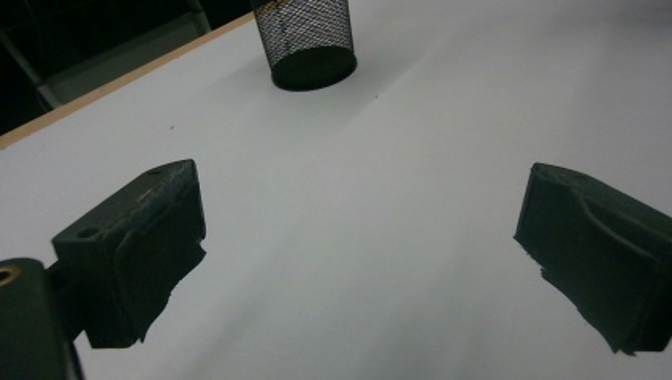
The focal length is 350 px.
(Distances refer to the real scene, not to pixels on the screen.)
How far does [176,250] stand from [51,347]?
0.035 metres

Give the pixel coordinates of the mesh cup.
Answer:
[305,40]

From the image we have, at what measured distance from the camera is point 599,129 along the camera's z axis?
0.212 meters

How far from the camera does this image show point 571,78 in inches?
10.10

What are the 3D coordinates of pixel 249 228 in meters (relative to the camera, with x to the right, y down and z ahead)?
(-0.050, 0.022, 0.198)

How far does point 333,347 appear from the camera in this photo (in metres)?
0.142

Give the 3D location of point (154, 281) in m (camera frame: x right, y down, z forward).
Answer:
(-0.039, 0.019, 0.073)

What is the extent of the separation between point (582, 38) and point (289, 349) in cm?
34.6

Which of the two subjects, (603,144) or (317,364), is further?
(603,144)

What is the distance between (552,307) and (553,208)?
0.082 m

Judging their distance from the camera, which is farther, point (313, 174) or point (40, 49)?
point (40, 49)

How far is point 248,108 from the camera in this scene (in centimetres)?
30.3

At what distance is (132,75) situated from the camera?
1.370ft

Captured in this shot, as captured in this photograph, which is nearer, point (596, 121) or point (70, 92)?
point (596, 121)

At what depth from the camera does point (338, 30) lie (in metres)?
0.296

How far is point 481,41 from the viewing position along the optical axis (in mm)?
323

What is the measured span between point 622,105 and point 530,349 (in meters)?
0.190

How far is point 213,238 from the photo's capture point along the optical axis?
0.647ft
